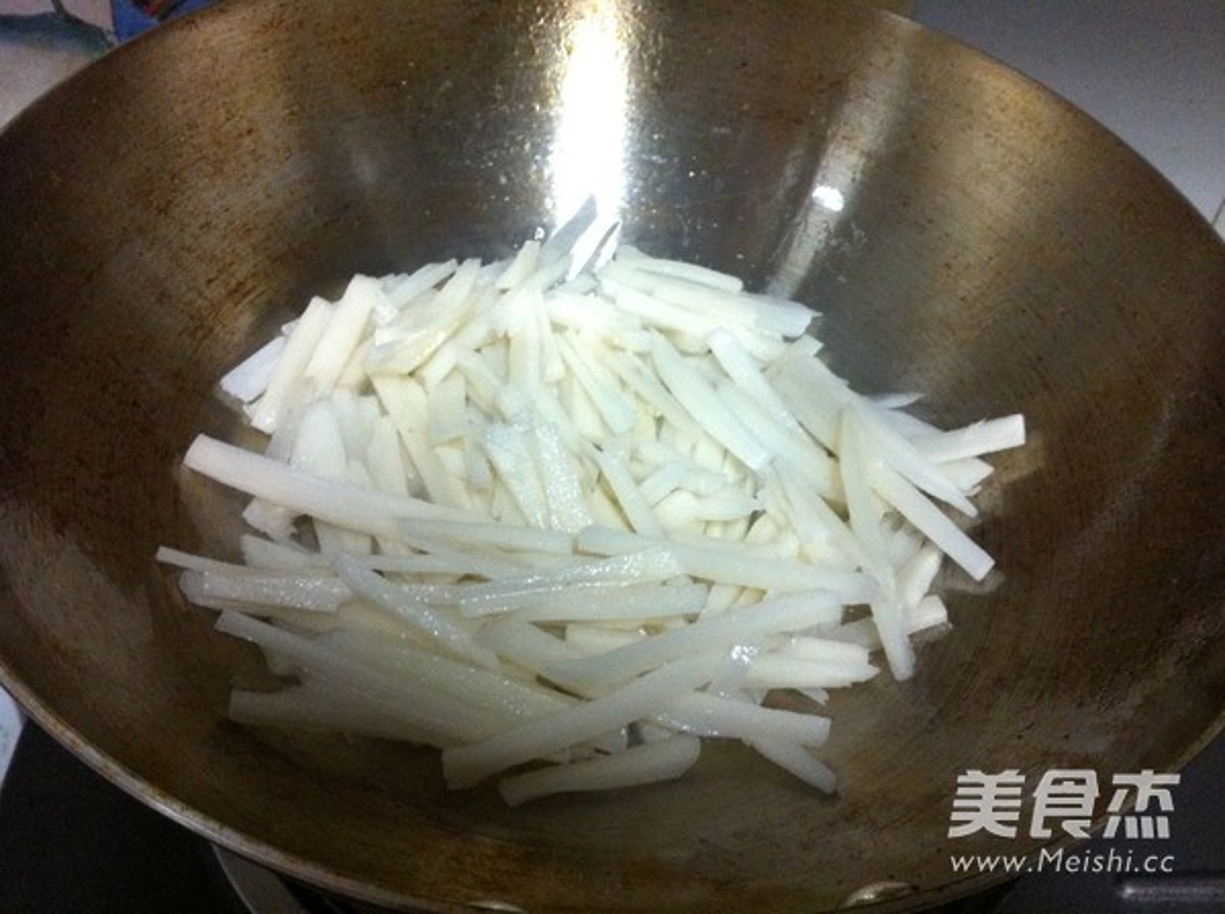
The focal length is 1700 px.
* **real length of the shredded white vegetable located at (574, 519):** 180 mm
* **sensor-to-shredded white vegetable located at (574, 519) distance:** 368 mm
